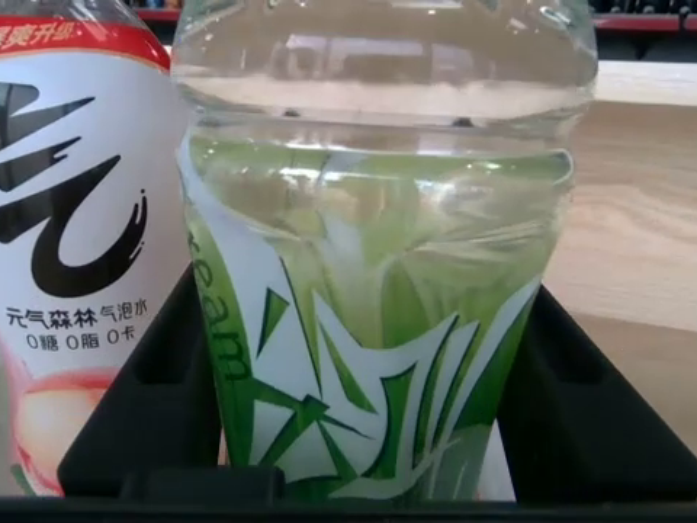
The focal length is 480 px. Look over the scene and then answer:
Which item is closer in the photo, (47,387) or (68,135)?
(68,135)

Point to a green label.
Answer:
[379, 291]

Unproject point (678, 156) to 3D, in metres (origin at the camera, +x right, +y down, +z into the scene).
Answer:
(0.225, -0.072, 0.335)

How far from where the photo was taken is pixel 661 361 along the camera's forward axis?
32.4 cm

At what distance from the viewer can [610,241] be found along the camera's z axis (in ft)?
1.197

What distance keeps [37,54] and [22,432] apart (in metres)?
0.103

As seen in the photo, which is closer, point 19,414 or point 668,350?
point 19,414

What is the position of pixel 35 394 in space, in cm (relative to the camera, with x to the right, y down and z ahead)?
(-8.5, 3.6, 12.2)

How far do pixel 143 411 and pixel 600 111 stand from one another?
0.353 m

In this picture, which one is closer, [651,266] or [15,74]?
[15,74]

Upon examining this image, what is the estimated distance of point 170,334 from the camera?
3.57 inches

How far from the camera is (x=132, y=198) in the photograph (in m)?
0.109

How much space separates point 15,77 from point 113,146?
22 mm

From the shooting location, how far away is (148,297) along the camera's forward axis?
12.2 centimetres

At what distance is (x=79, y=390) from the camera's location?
4.86 inches

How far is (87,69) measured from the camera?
0.319 ft

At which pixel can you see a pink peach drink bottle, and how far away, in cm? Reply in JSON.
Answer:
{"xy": [45, 247], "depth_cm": 10.3}

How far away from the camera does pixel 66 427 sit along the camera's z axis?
12.7 cm

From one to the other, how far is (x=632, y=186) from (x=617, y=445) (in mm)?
332
